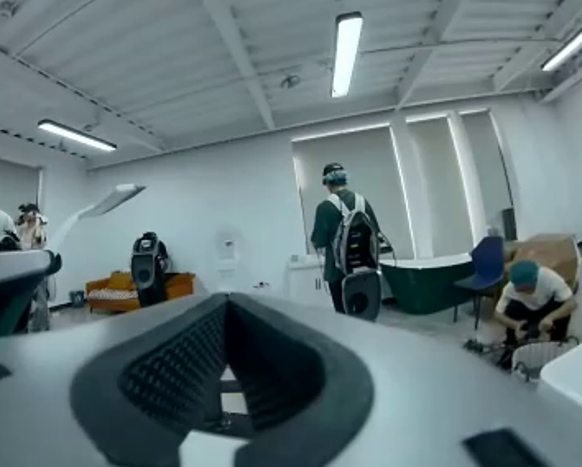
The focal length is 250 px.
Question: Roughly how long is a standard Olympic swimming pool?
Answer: 50 metres

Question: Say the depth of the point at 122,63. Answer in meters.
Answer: 1.51m

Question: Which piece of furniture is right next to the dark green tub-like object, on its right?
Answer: A blue chair

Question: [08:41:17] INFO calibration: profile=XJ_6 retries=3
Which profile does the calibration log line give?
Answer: The log line gives the profile as XJ_6.

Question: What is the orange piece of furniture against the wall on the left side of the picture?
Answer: A sofa

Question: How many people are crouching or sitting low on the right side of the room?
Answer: One

